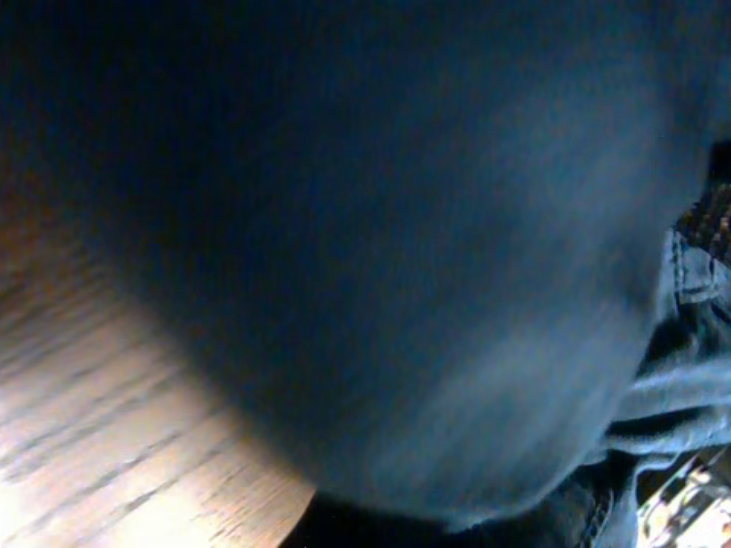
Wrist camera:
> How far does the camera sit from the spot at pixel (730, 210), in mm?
Approx. 92 mm
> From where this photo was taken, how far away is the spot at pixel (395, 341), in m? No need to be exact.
Approx. 0.08 m
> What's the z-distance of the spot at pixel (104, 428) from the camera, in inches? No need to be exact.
Approx. 3 in
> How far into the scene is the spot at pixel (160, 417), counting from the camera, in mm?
Approx. 71 mm
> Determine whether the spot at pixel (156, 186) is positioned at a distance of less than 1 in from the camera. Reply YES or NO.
NO
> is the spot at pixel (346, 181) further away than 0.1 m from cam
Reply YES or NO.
NO
